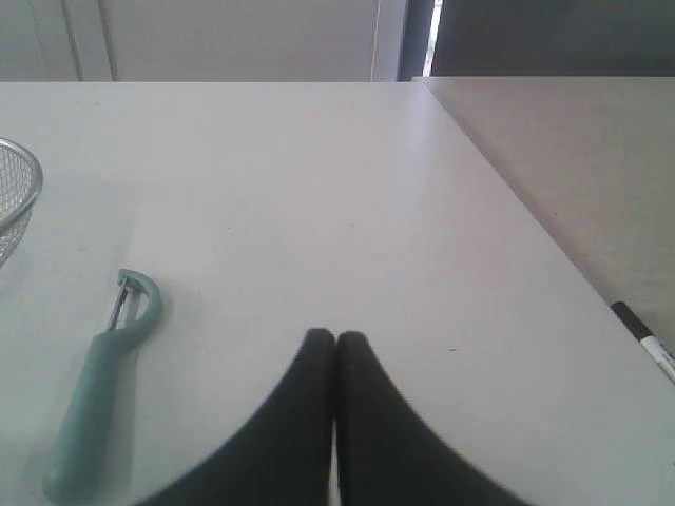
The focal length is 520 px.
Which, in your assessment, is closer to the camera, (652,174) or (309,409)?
(309,409)

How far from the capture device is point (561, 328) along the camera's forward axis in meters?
0.332

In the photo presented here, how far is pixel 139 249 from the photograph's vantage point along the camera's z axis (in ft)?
1.258

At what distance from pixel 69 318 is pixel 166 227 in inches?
4.01

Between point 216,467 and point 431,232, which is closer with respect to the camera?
point 216,467

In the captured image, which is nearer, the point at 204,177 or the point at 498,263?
the point at 498,263

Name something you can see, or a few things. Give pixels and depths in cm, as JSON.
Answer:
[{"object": "peeler", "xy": [100, 383], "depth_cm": 27.1}, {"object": "black marker", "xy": [643, 342], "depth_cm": 32.5}]

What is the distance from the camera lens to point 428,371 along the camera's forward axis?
30.3 cm

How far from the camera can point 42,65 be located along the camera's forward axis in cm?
80.9

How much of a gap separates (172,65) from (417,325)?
2.223 ft

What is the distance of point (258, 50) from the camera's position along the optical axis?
2.754 ft

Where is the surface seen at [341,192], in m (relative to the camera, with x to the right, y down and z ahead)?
(0.004, -0.033, 0.449)

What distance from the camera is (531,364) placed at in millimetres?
309

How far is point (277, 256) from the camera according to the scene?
0.381 metres

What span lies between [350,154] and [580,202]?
215mm

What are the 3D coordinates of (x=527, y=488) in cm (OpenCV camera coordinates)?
(9.1, 12.2, 24.9)

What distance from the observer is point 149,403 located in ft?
0.925

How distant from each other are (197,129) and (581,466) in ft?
1.458
